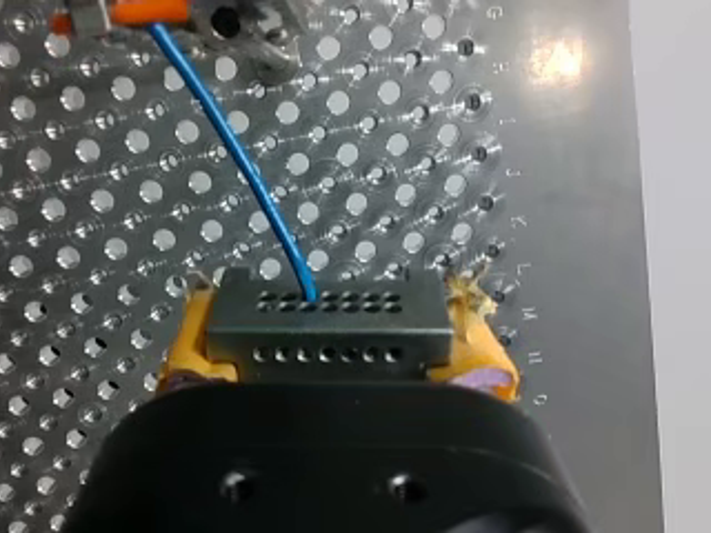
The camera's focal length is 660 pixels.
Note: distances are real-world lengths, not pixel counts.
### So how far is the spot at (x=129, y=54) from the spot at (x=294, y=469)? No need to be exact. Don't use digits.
twenty-two centimetres

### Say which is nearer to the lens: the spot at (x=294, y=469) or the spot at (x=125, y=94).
the spot at (x=294, y=469)

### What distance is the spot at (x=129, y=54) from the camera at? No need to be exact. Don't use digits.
twenty-five centimetres

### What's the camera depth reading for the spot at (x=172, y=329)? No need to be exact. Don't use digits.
twenty-eight centimetres

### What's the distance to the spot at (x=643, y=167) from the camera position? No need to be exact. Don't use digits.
twenty-eight centimetres

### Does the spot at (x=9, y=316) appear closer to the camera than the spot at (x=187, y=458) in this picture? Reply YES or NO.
NO

